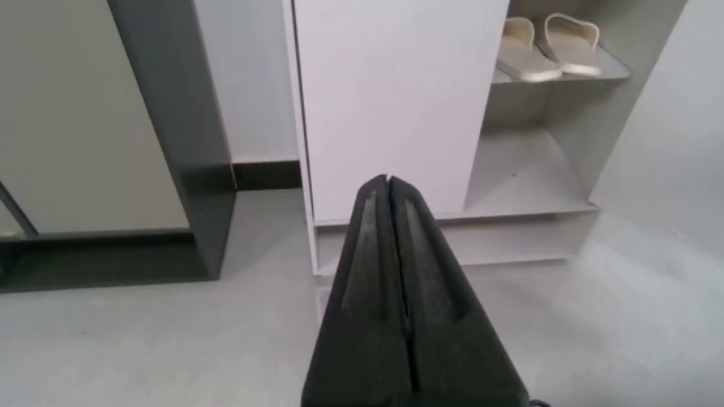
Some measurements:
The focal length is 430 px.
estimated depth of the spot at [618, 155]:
66 cm.
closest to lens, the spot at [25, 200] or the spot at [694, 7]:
The spot at [694, 7].
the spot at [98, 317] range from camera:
72 cm.
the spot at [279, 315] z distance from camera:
73 cm.
